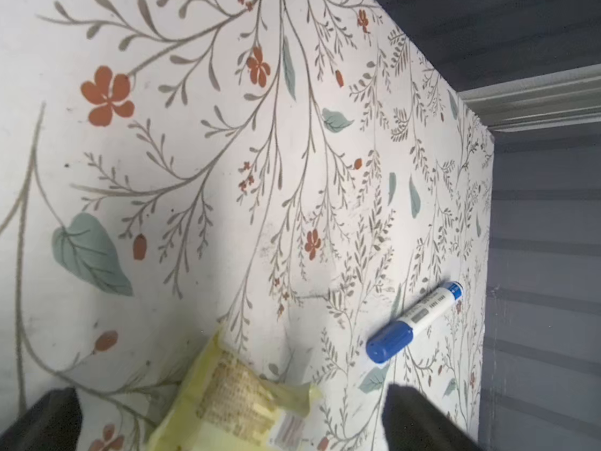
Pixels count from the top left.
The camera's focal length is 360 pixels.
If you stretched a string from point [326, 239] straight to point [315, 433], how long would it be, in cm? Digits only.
10.1
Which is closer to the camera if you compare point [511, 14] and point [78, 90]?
point [78, 90]
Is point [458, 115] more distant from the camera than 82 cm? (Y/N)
N
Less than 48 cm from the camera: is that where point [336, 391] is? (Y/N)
Y
